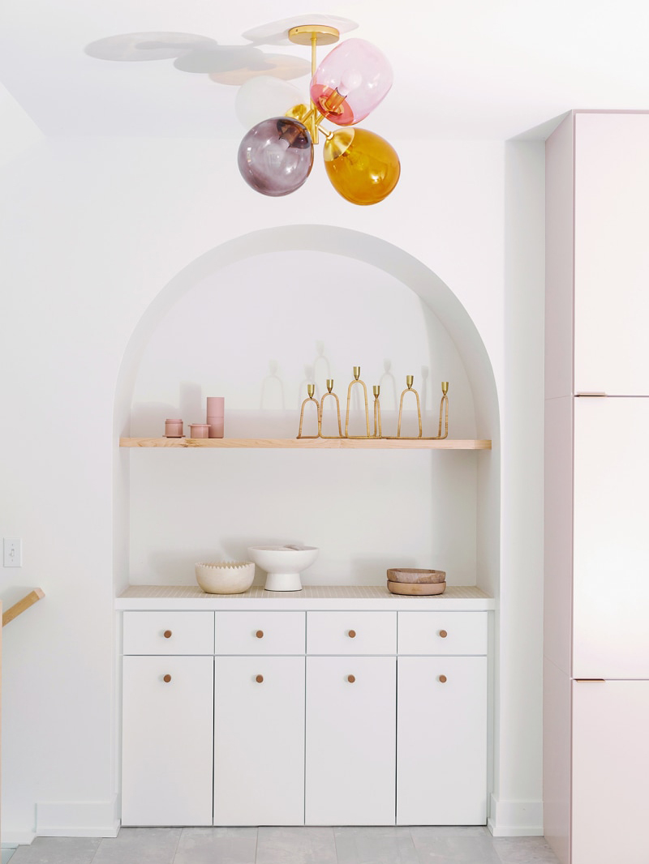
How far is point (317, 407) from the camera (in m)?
3.383
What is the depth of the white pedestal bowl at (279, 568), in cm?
326.8
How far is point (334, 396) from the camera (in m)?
3.324
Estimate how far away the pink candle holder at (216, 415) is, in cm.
329.1
